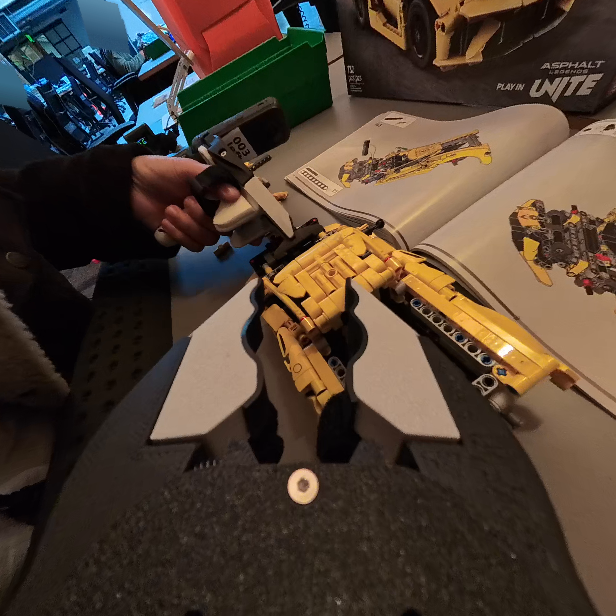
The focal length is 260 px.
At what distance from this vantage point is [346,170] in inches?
13.76

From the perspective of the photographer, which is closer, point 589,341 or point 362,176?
point 589,341

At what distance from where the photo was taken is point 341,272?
0.546ft

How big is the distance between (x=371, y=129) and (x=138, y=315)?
1.351ft

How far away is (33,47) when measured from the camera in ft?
13.135

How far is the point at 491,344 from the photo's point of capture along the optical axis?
13.1 centimetres

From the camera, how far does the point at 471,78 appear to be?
0.319m

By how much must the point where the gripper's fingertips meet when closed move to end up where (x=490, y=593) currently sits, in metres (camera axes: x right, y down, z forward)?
(0.028, 0.057, -0.114)

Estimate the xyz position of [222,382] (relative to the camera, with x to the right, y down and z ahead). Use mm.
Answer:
(-25, 22, 75)

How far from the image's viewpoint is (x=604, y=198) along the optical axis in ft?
0.592

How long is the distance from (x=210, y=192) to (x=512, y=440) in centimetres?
26.6

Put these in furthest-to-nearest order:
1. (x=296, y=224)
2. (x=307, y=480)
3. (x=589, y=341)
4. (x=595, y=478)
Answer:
(x=296, y=224) > (x=589, y=341) > (x=595, y=478) > (x=307, y=480)

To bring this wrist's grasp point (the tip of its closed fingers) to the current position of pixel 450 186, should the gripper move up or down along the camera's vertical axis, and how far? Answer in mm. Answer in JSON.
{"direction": "up", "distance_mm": 93}

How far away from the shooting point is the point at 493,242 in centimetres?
18.2

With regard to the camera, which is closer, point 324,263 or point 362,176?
point 324,263

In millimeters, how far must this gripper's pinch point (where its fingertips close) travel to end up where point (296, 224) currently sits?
199

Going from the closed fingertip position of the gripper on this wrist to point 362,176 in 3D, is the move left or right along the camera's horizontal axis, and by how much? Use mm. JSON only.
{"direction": "right", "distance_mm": 70}

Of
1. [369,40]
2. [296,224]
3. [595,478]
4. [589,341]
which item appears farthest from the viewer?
[369,40]

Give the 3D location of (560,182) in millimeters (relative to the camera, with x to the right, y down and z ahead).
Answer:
(187, -93, 191)

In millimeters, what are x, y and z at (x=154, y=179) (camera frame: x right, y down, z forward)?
(-155, -129, 261)

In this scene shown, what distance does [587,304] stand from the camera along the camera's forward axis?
0.162 m

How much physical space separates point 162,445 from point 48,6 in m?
7.212

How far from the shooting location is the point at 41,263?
0.273 m

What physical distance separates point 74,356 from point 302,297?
298mm

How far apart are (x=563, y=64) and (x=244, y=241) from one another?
1.166 ft

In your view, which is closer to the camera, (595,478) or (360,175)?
(595,478)

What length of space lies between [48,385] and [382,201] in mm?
347
